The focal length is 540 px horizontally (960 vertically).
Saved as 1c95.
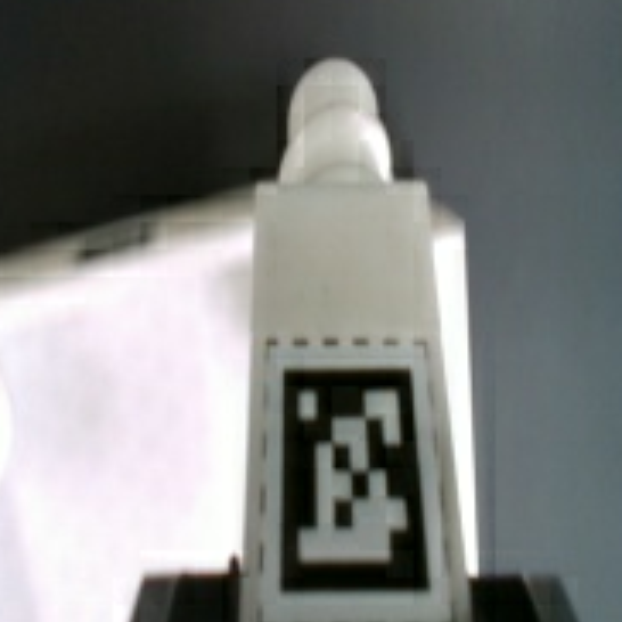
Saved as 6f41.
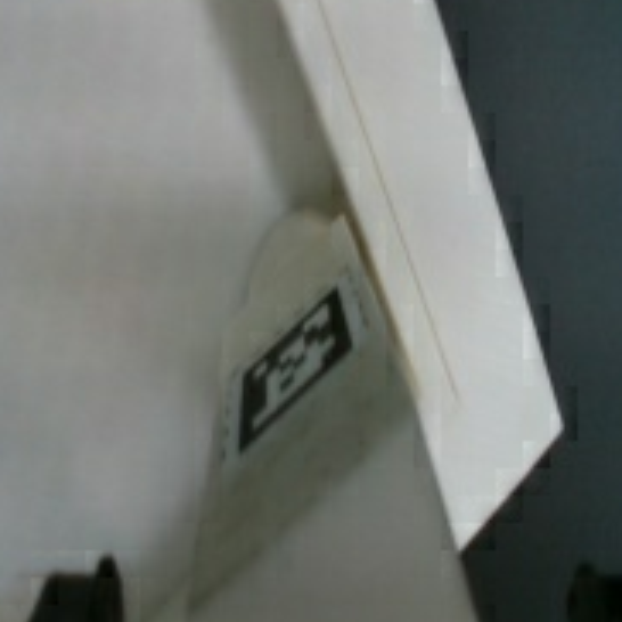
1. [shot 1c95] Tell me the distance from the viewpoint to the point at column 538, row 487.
214 millimetres.
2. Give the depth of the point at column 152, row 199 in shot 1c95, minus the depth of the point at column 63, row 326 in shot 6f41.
27 millimetres.
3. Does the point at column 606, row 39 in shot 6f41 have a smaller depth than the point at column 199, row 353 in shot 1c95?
Yes.
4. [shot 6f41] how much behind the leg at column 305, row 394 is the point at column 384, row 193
39 millimetres.
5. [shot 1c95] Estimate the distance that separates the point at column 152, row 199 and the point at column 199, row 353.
33 millimetres.
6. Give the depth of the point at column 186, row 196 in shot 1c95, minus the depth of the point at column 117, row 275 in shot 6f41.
30 millimetres.
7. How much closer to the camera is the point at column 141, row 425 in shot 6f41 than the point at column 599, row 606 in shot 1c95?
73 millimetres.
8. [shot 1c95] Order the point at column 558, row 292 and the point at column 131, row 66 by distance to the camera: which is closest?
The point at column 131, row 66.
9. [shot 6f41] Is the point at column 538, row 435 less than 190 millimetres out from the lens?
Yes.
